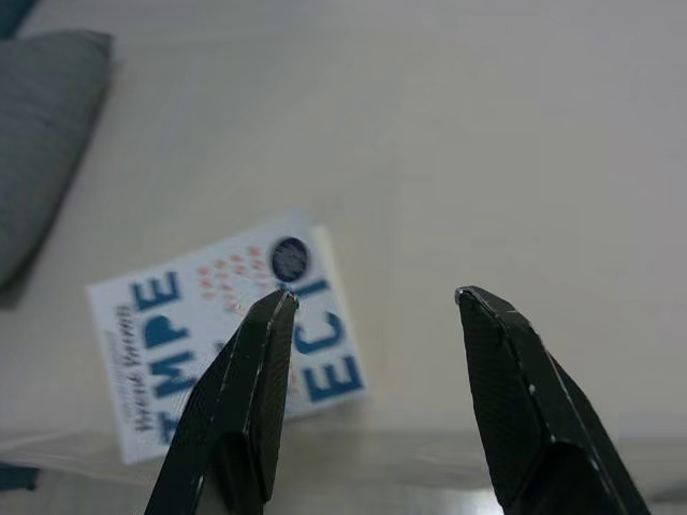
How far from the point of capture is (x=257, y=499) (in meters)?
0.078

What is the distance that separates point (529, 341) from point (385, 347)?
24.8cm

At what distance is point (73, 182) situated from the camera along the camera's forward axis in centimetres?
51.3

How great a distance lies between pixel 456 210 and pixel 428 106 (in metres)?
0.129

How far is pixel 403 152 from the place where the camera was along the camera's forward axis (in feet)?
1.345

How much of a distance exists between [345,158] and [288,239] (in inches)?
5.47

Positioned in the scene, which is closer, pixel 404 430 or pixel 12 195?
pixel 404 430

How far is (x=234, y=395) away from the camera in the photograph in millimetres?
72

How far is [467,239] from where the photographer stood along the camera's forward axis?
35.2 centimetres

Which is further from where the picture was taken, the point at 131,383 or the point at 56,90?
the point at 56,90

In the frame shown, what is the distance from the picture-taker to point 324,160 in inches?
16.76

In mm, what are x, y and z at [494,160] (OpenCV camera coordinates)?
(126, -84, 388)

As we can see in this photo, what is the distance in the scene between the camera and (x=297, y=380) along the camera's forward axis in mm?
309

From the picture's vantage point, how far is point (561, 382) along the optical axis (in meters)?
0.073

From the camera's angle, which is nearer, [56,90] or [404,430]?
[404,430]

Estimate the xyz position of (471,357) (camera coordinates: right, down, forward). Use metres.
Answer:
(0.028, 0.024, 0.103)

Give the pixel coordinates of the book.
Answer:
(224, 334)

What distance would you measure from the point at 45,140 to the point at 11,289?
161 mm
